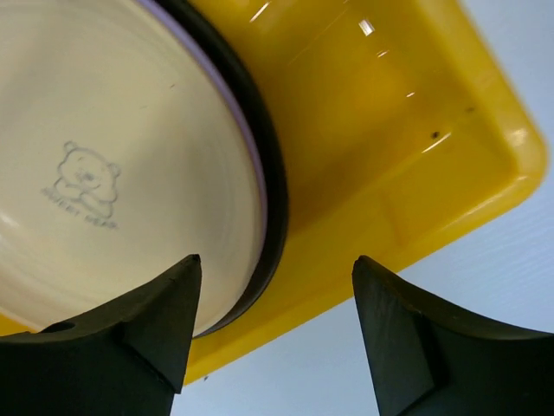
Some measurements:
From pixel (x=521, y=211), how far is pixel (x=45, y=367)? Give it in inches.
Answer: ~8.8 in
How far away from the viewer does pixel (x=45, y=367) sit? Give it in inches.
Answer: It's roughly 2.0 in from the lens.
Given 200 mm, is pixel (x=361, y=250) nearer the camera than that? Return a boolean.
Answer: True
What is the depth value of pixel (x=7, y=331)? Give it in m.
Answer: The camera is 0.266 m from pixel (x=7, y=331).
